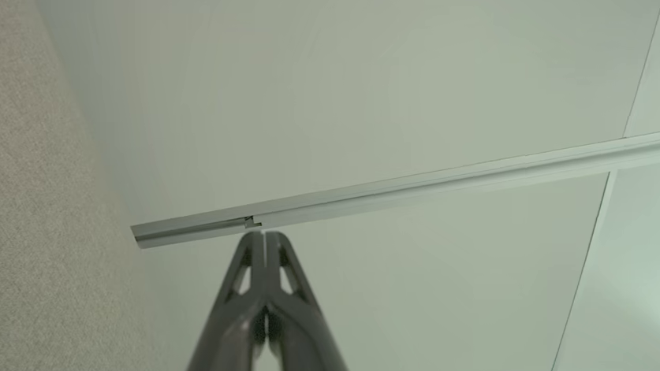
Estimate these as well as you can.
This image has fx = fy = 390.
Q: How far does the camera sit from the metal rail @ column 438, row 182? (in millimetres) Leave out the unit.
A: 838
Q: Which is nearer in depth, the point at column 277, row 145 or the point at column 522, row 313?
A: point at column 277, row 145
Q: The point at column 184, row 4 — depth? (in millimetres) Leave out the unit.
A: 578
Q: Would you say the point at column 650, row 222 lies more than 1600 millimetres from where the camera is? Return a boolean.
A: False
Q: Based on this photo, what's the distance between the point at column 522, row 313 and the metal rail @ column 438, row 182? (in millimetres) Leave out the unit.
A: 510
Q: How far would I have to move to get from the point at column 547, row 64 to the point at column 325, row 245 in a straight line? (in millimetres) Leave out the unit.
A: 537
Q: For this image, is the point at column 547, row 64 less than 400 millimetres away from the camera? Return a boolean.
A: False
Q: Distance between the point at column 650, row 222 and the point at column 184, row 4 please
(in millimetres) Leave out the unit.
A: 1127
